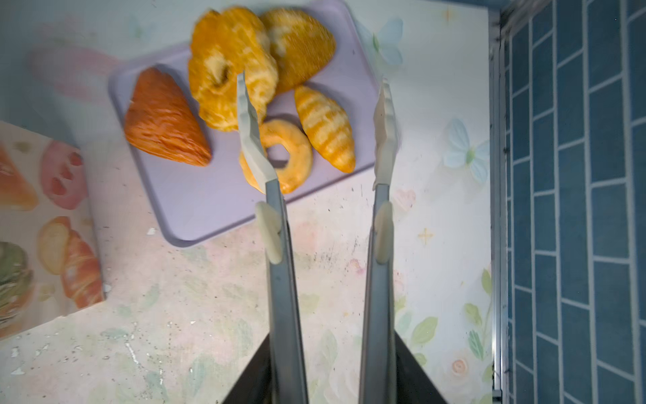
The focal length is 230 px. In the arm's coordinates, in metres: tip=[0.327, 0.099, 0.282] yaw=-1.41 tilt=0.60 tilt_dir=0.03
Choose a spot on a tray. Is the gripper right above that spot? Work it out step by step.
Tray: pixel (203, 199)
Where the gripper would land: (311, 268)
Offset right in the image: about -0.163 m
Offset up in the image: about 0.097 m
Image right, in the arm's axes = (cos(yaw), sin(yaw)) = (cos(-1.41), sin(-1.41)) = (0.160, -0.987)
Image up, in the arm's axes = (-sin(yaw), cos(yaw)) = (0.987, 0.160)
Move = offset right * image right + offset up * image up = -0.163 * (0.160, -0.987) + 0.097 * (0.987, 0.160) = (0.070, 0.176) m
New position = tip + move = (0.327, 0.099) + (0.070, 0.176) = (0.397, 0.275) m
Length of the move = sqrt(0.070^2 + 0.176^2) = 0.189 m
Lined up (within 0.02 m)? 0.189 >= 0.02, so no
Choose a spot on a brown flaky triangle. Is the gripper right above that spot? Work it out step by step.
Brown flaky triangle: pixel (162, 131)
Where the gripper would land: (311, 268)
Offset right in the image: about -0.199 m
Offset up in the image: about 0.176 m
Image right, in the arm's axes = (cos(yaw), sin(yaw)) = (cos(-1.41), sin(-1.41)) = (0.160, -0.987)
Image up, in the arm's axes = (-sin(yaw), cos(yaw)) = (0.987, 0.160)
Move = offset right * image right + offset up * image up = -0.199 * (0.160, -0.987) + 0.176 * (0.987, 0.160) = (0.142, 0.225) m
New position = tip + move = (0.327, 0.099) + (0.142, 0.225) = (0.469, 0.324) m
Length of the move = sqrt(0.142^2 + 0.225^2) = 0.266 m
Lined up (within 0.02 m)? 0.266 >= 0.02, so no
